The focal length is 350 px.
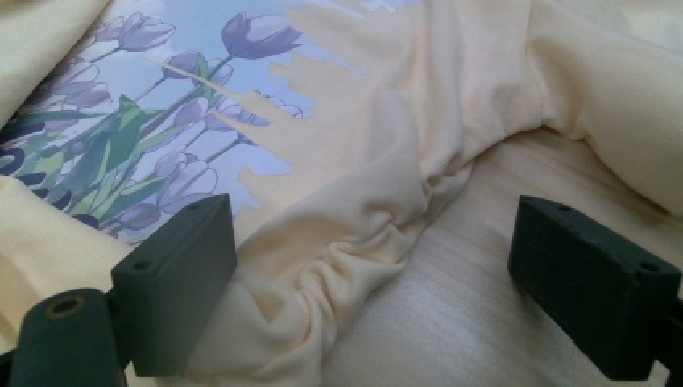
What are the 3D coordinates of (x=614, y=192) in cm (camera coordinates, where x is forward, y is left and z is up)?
(11.2, -8.9, 0.1)

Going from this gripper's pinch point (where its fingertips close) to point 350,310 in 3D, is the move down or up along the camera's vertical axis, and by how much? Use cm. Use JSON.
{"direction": "down", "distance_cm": 2.2}

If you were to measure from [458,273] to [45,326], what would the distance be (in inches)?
3.65

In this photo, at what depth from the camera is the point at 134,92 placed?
0.451 feet

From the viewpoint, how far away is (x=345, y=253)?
0.281 feet

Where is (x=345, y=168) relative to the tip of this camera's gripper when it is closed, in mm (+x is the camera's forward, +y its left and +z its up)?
(4, 7, 17)

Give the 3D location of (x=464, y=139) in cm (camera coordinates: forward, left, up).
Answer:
(10.4, -3.7, 1.6)

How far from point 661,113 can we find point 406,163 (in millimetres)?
72

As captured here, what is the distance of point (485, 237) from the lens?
107mm

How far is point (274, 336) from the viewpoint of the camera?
0.08 m

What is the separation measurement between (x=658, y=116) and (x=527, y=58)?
4.2 cm

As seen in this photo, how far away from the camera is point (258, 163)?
11.9cm

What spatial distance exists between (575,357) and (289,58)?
13.8 centimetres

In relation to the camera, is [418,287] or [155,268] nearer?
[155,268]

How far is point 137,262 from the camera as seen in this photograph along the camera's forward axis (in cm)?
6.1

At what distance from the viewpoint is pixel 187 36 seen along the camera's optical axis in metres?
0.15

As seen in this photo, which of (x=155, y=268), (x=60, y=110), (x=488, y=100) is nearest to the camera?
(x=155, y=268)

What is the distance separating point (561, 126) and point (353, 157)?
70mm

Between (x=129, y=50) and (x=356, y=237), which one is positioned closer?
(x=356, y=237)

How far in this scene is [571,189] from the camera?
11.3cm

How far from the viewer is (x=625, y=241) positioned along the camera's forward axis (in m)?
0.07

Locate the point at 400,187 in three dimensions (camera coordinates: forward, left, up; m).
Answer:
(0.084, -0.015, 0.002)

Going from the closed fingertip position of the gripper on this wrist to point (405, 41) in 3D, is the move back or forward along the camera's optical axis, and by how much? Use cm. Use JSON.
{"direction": "forward", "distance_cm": 3.0}

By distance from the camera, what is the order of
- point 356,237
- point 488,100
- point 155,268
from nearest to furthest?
point 155,268
point 356,237
point 488,100

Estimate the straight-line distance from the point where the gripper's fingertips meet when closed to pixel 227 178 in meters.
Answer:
0.05

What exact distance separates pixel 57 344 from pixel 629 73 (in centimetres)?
14.4

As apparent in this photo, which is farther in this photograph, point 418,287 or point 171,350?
point 418,287
